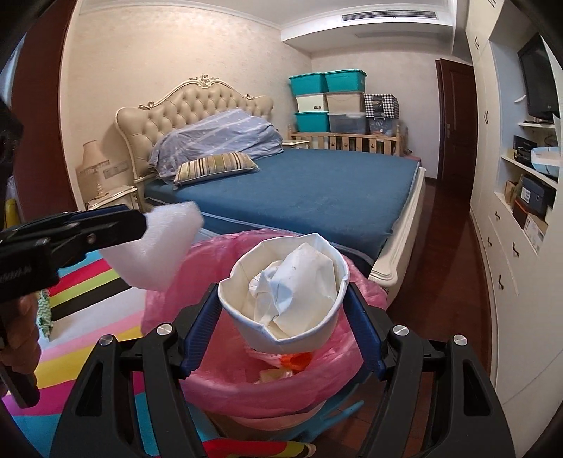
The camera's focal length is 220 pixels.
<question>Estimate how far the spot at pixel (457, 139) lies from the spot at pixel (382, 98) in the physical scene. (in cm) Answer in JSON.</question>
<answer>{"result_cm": 133.8}</answer>
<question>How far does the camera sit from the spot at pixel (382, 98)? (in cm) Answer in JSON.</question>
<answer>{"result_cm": 221.5}</answer>
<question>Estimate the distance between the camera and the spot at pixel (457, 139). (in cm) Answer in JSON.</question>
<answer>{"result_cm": 220.5}</answer>
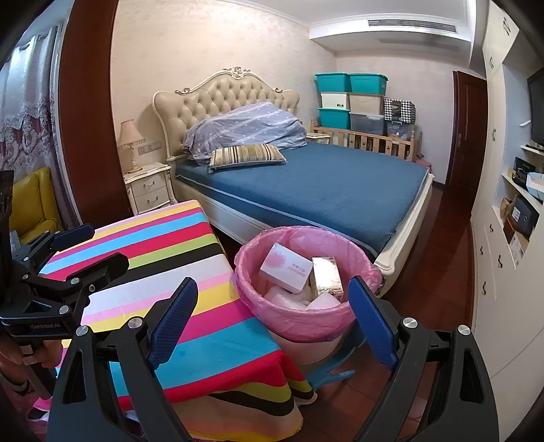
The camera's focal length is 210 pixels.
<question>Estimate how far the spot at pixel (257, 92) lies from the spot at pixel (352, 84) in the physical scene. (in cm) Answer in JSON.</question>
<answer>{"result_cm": 150.4}</answer>
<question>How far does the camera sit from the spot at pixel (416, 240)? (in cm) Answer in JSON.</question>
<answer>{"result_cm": 158.5}</answer>
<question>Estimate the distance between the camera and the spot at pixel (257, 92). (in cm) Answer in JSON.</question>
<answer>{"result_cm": 222.9}</answer>
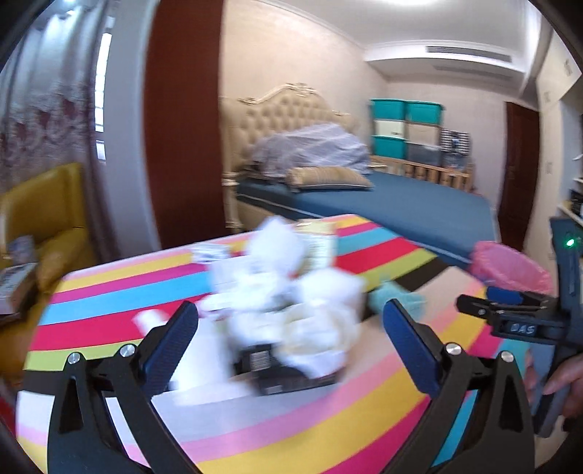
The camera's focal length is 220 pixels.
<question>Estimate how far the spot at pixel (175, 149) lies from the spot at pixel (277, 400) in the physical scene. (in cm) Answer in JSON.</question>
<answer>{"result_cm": 69.5}</answer>
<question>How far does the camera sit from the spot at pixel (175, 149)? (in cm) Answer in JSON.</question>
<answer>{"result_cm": 59.3}</answer>
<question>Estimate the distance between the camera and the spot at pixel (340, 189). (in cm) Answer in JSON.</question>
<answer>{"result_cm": 142.9}</answer>
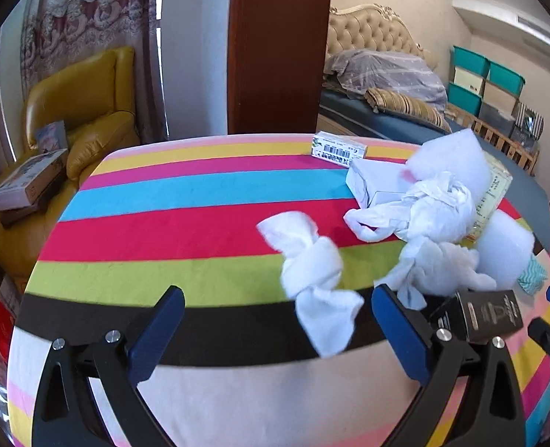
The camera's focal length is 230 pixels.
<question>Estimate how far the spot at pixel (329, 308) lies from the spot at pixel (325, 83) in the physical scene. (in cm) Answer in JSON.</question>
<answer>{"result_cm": 181.5}</answer>
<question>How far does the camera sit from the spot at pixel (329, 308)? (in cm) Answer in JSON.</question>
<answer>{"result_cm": 12.9}</answer>
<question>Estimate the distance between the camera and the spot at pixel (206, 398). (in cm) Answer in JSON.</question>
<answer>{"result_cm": 10.1}</answer>
